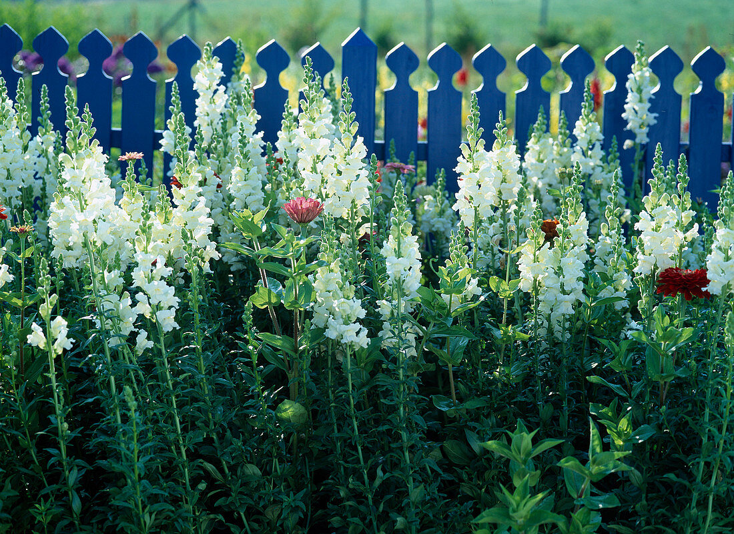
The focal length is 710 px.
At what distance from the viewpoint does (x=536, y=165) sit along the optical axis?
3.41 meters

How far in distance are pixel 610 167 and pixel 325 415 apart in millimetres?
2085

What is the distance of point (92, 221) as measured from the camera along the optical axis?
76.0 inches

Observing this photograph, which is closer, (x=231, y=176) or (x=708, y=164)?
(x=231, y=176)

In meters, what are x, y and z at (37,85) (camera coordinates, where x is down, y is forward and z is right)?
(-1.12, 4.36, -2.04)

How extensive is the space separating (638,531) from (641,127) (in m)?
2.73

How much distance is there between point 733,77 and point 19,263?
8.42 m

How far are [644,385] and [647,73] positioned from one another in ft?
7.76

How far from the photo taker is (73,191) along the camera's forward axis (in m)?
1.97

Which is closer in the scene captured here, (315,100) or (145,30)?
(315,100)

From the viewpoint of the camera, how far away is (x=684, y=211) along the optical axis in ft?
7.18

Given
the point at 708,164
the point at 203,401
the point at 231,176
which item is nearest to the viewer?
the point at 203,401

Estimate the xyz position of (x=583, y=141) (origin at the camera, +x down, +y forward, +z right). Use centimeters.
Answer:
(-62, 348, 107)

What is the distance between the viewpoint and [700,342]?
217cm

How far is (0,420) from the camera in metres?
2.01

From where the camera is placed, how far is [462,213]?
94.3 inches

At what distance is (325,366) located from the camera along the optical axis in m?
2.20

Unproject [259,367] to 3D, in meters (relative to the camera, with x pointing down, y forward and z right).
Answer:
(0.29, 2.06, -0.31)

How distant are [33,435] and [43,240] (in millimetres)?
1176

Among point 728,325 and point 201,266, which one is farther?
point 201,266

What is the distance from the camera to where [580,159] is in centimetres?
343

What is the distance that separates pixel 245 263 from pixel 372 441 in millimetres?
854

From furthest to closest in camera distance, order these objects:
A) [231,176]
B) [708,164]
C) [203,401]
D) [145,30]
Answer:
[145,30], [708,164], [231,176], [203,401]
